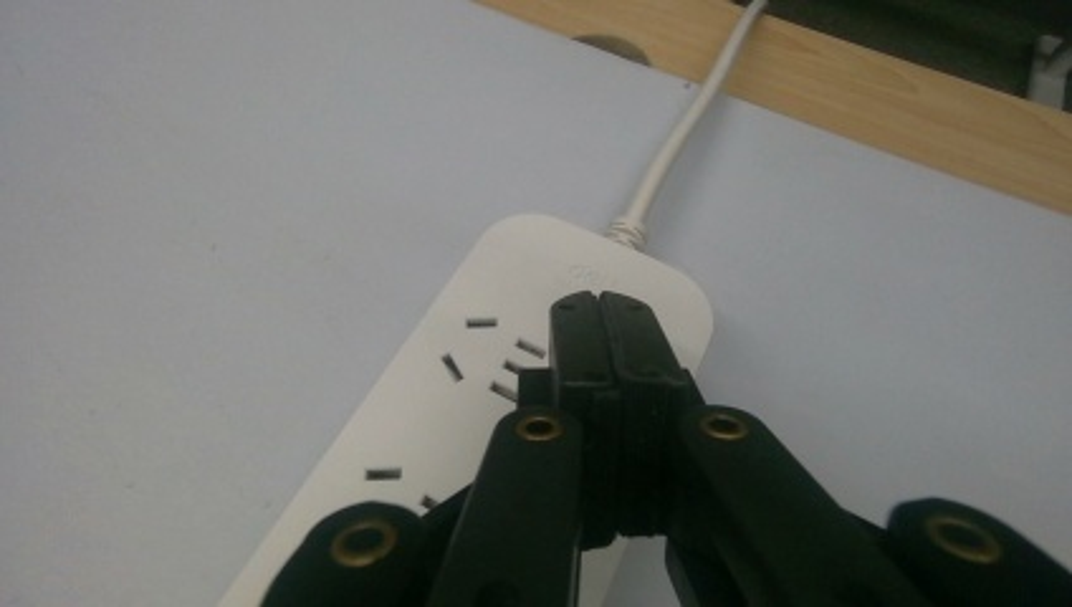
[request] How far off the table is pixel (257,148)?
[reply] Approx. 0.0 inches
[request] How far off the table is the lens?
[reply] Approx. 6.2 inches
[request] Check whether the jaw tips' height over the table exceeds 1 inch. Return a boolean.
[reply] True
